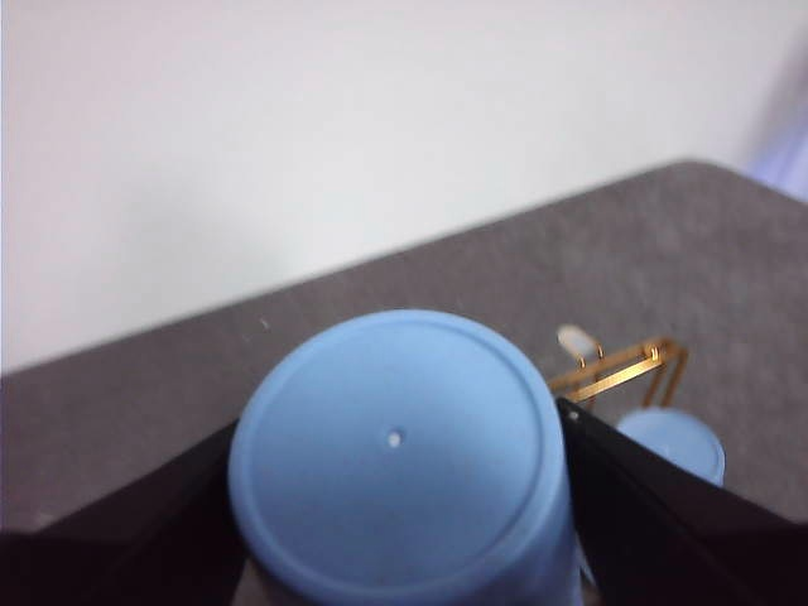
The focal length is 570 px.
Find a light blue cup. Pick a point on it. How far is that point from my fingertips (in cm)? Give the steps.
Where the fingertips would meet: pixel (413, 419), depth ≈ 13.3 cm
Light blue cup: pixel (399, 470), depth ≈ 9.2 cm
Forward = object depth - fingertip depth = 9.2 - 13.3 = -4.1 cm
Right of the fingertips ≈ -0.2 cm
Down from the fingertips ≈ 0.0 cm
Straight-line distance = √(forward² + right² + down²) = √((-4.1)² + (-0.2)² + 0.0²) = 4.1 cm
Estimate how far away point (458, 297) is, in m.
0.680
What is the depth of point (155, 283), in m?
0.598
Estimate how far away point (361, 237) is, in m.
0.702
